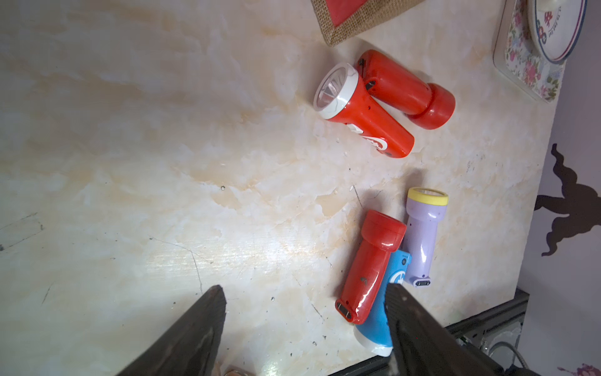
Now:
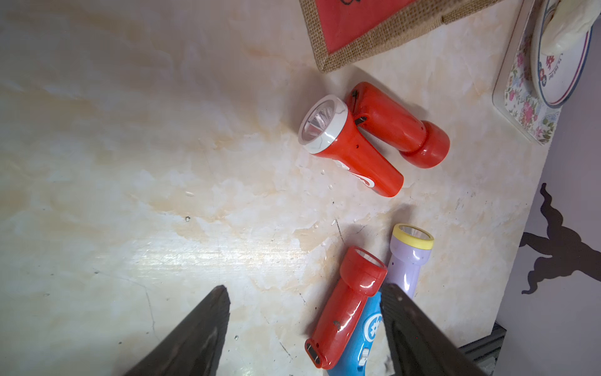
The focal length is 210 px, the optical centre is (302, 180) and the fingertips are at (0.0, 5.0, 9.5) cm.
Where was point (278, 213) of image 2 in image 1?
[300, 181]
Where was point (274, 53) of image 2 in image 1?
[286, 31]
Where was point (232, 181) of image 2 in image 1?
[258, 152]
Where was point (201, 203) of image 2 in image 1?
[233, 173]
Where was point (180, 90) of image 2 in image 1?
[208, 71]
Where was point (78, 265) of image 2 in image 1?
[136, 232]
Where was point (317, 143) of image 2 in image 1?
[332, 107]
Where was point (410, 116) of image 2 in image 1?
[415, 78]
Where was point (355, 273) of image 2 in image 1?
[376, 232]
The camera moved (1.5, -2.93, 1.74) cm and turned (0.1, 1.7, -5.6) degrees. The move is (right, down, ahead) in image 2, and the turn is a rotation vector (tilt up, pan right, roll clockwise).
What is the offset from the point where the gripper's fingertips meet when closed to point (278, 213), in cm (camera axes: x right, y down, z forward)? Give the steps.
Same point in image 1: (300, 181)
Lens distortion: small
Corrected for the turn = (300, 181) rotated by (-0.1, -1.7, 5.6) degrees = (294, 181)
Parallax in y = 181 - 213 = -32 px
Pixels from centre = 181 - 180 = 1 px
Depth = (focal length * move down - pixels from centre * move ahead) / parallax = (210 * (-2.93) - 1 * 1.74) / (-32) = (-615.3 - 1.74) / (-32) = -617.04 / (-32) = 19.3 cm
Right of the camera ~ -2.3 cm
Down from the camera ~ 2.8 cm
Offset = (right, down, depth) - fingertips = (-2.3, 2.8, 19.3) - (0.0, 5.0, 9.5) = (-2.3, -2.2, 9.8) cm
Between the fingers? no
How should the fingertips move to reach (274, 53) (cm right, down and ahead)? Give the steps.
Same point in image 1: (286, 31)
Lens distortion: small, but non-square pixels can throw off triangulation
Estimated depth ~ 17.4 cm
Right of the camera ~ -2.4 cm
Down from the camera ~ -9.8 cm
Offset = (right, down, depth) - fingertips = (-2.4, -9.8, 17.4) - (0.0, 5.0, 9.5) = (-2.4, -14.8, 7.9) cm
Between the fingers? no
